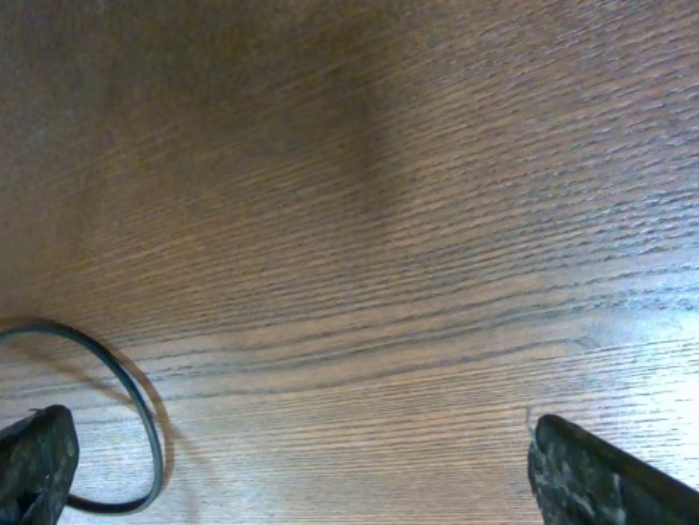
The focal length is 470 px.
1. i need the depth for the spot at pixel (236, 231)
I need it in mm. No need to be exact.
About 167mm
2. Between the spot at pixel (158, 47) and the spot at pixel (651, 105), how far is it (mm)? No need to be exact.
About 147mm
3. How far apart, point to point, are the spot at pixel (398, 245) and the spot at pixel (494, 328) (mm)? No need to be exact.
About 41mm
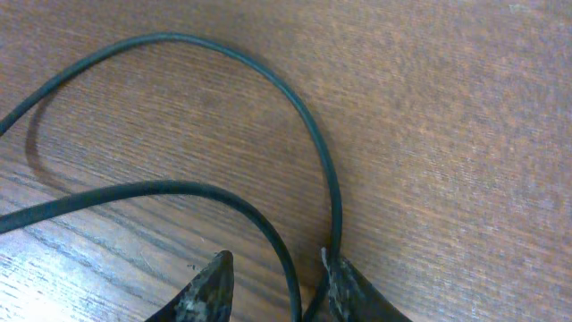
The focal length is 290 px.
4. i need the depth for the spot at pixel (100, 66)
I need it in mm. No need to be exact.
About 148mm
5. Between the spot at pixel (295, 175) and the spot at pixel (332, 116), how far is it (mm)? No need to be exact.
About 31mm
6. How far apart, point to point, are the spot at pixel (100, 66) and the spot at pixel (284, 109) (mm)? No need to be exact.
About 100mm
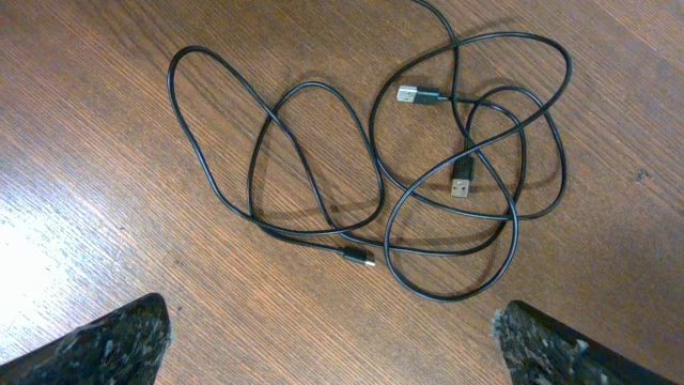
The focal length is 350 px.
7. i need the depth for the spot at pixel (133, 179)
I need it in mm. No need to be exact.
About 242mm
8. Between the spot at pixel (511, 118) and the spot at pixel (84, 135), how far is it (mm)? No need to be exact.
About 314mm
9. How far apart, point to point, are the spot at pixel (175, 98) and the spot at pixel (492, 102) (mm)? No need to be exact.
About 237mm
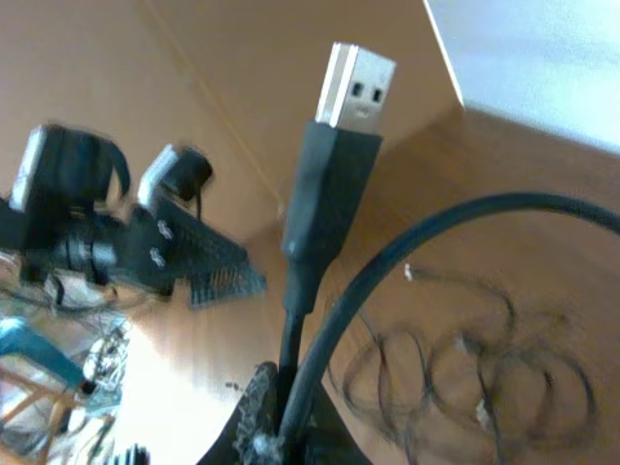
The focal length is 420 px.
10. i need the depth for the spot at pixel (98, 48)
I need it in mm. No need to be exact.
About 662mm
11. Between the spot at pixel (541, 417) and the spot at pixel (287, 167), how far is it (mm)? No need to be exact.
About 600mm
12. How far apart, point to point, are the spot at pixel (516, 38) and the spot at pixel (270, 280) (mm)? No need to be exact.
About 516mm
